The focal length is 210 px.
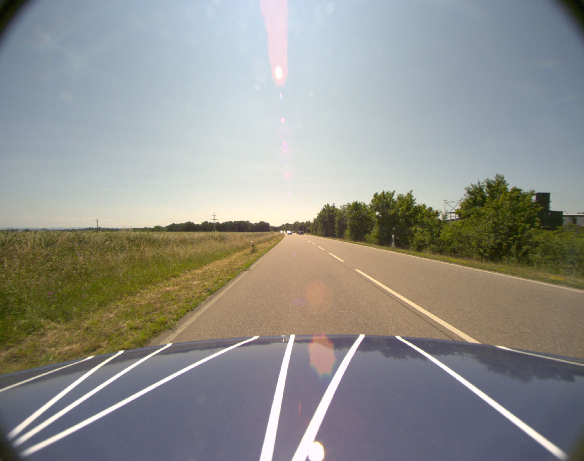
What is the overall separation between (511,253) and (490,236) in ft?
3.69

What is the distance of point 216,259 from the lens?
11.6 metres

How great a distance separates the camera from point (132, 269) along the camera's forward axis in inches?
255

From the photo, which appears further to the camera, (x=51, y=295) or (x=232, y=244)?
(x=232, y=244)

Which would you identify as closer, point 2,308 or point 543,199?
point 2,308

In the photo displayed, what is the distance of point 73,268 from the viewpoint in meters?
5.49

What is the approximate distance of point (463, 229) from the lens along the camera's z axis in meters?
12.3

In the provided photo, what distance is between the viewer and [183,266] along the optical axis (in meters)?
8.76

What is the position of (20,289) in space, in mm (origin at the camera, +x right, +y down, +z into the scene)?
(-5467, 1134, 4112)

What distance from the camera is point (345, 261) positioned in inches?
423

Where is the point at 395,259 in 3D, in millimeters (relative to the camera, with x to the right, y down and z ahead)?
(5310, 1396, 10602)

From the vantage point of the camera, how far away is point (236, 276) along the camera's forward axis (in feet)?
24.7

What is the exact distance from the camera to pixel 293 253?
15.1 metres

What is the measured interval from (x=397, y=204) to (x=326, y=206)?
92.5 ft

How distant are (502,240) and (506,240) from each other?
0.18m

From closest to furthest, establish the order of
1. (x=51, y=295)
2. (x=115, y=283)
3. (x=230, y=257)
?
(x=51, y=295) < (x=115, y=283) < (x=230, y=257)

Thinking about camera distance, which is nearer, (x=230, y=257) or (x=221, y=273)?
(x=221, y=273)

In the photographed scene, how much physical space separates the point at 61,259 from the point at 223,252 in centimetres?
769

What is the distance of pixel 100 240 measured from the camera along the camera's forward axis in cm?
807

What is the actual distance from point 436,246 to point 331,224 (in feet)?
102

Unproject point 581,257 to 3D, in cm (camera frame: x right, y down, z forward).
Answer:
(988, 86, 702)

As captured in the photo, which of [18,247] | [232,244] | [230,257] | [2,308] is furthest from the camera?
[232,244]

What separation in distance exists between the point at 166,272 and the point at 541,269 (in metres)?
13.4
